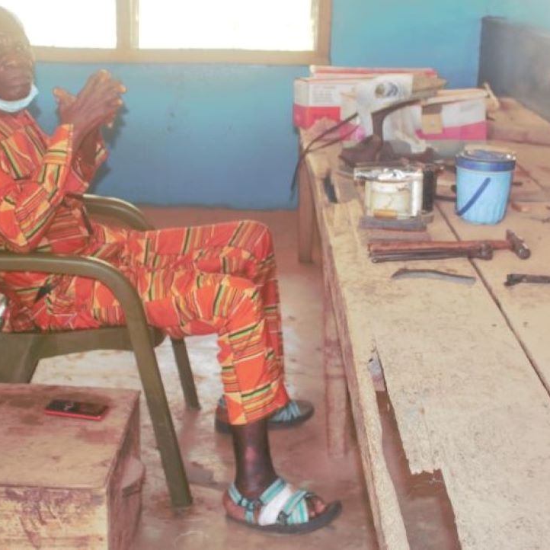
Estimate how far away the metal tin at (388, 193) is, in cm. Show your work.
Opposite edges: (354, 179), (423, 179)
Actual size across the view ≈ 14.3 cm
Size in the image = 423 - 354 = 69 px
Focal length ≈ 970 px
Depth = focal length × actual size / size in the image = 970 × 14.3 / 69 = 201.0 cm
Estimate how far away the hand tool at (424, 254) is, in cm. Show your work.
Opposite edges: (369, 254), (493, 251)
Actual size across the view ≈ 23.1 cm
Size in the image = √((493 - 369)² + (254 - 251)²) = 124 px
Depth = focal length × actual size / size in the image = 970 × 23.1 / 124 = 180.7 cm
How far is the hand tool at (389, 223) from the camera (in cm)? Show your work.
Opposite edges: (360, 222), (426, 224)
Actual size across the view ≈ 13.4 cm
Size in the image = √((426 - 360)² + (224 - 222)²) = 66 px
Depth = focal length × actual size / size in the image = 970 × 13.4 / 66 = 196.9 cm
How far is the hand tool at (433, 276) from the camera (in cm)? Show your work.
Opposite edges: (393, 273), (476, 278)
Actual size across the view ≈ 14.7 cm
Size in the image = √((476 - 393)² + (278 - 273)²) = 83 px
Depth = focal length × actual size / size in the image = 970 × 14.7 / 83 = 171.8 cm
